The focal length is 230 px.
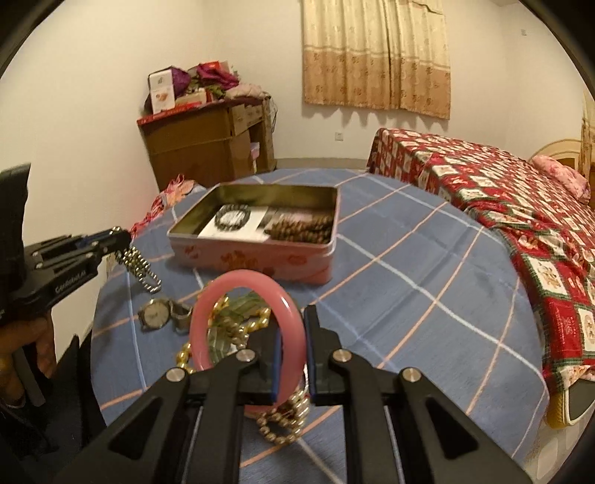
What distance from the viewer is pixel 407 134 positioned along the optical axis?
1044 millimetres

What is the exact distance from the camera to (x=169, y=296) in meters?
0.232

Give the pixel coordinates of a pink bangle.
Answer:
(241, 287)

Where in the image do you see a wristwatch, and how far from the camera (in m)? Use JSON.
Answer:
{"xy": [154, 317], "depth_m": 0.193}

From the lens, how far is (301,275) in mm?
236

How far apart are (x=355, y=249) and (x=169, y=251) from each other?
0.255 metres

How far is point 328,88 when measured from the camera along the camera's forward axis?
1.706 m

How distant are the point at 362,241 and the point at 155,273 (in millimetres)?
275

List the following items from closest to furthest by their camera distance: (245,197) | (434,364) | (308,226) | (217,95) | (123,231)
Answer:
(434,364), (123,231), (308,226), (245,197), (217,95)

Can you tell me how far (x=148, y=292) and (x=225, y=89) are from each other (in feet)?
5.310

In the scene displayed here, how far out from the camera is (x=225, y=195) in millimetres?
372

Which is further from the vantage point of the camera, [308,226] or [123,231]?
[308,226]

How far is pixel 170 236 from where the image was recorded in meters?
0.248

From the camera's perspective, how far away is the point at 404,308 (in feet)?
0.663

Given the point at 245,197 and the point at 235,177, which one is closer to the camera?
the point at 245,197

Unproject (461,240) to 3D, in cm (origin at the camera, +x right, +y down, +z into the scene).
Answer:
(25.3, -1.9, 26.7)

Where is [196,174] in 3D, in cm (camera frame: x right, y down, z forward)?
(-56.6, -48.1, 123.6)

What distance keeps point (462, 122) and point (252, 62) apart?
2284 mm

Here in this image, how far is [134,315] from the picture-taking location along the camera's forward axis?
0.202m

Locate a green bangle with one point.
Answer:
[238,305]
